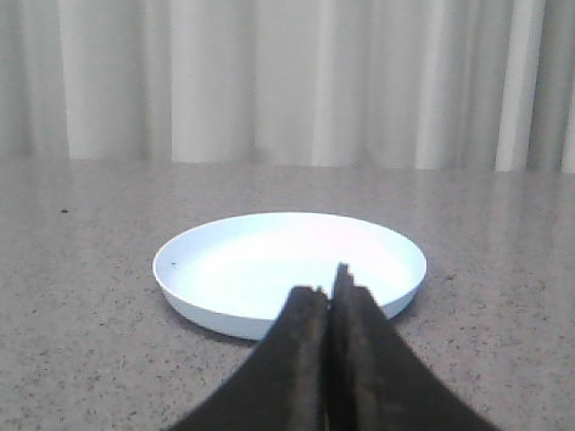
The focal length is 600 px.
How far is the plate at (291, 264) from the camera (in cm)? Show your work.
True span ≈ 18.1 cm
Edge pixels: (162, 292), (419, 249)
Span in the image = sqrt((419 - 162)^2 + (292 - 249)^2) = 261 px
Distance = focal length * true span / span in the image = 600 * 18.1 / 261 = 41.6 cm
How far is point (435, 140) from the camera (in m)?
0.75
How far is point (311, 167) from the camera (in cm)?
75.5
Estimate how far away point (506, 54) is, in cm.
73.4
